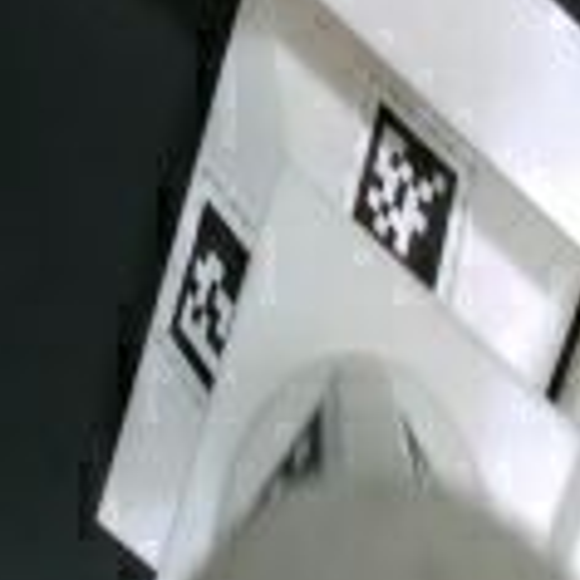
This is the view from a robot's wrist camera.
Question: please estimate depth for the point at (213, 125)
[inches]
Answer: 6.8

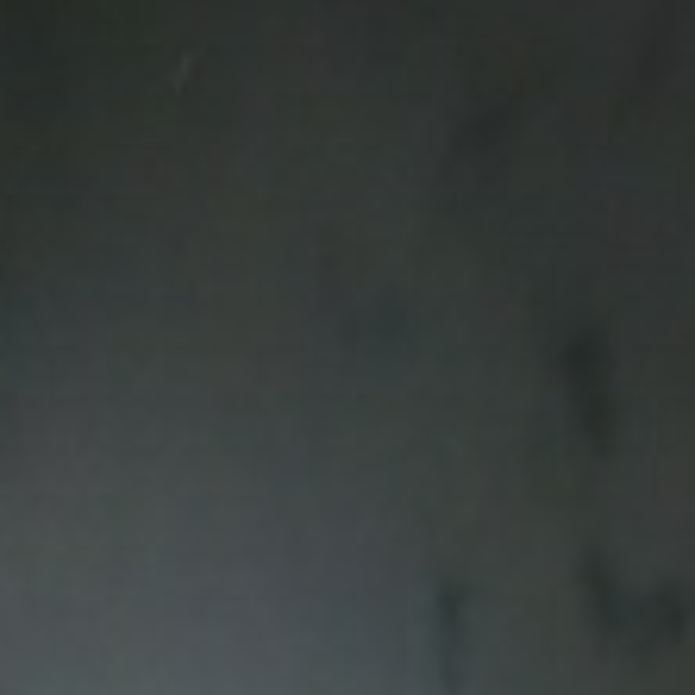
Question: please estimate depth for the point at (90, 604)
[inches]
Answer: 8.0

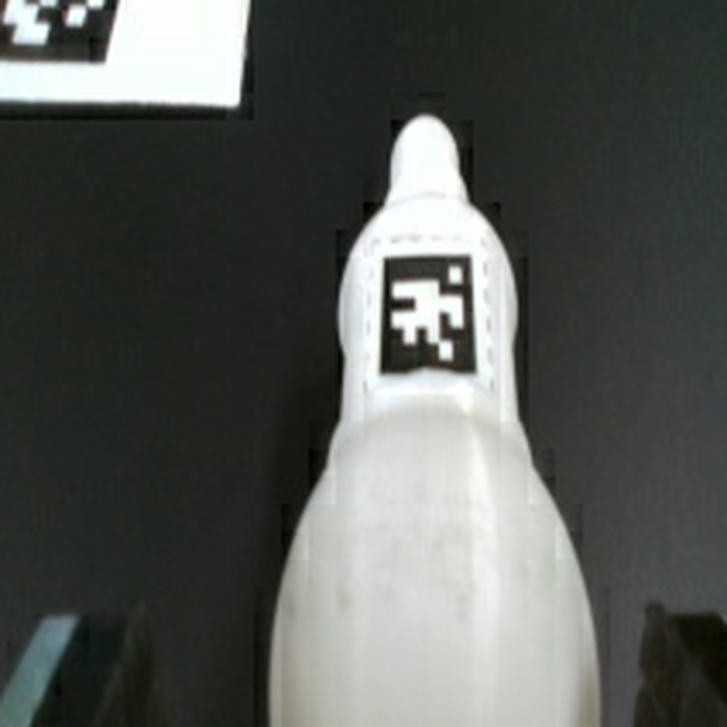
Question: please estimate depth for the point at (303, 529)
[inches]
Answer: 3.8

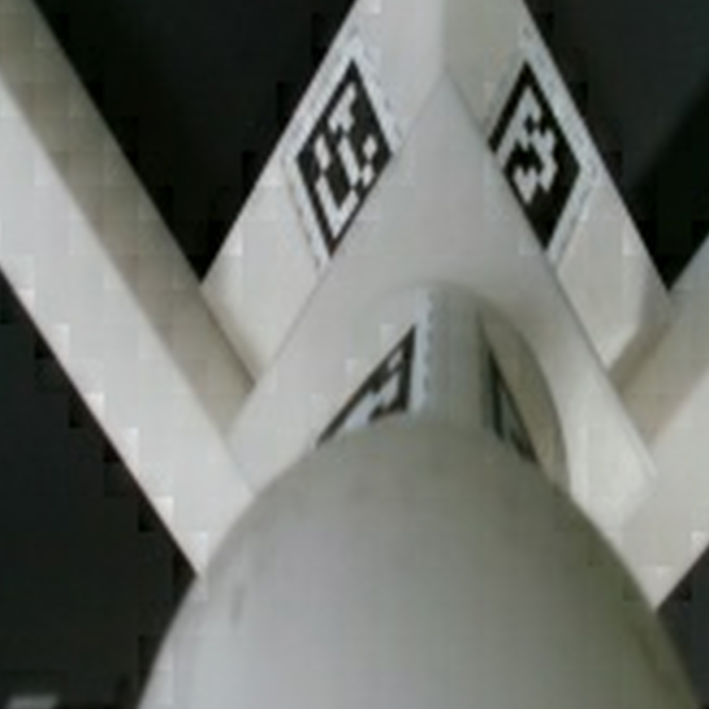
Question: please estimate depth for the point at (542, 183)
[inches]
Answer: 6.3

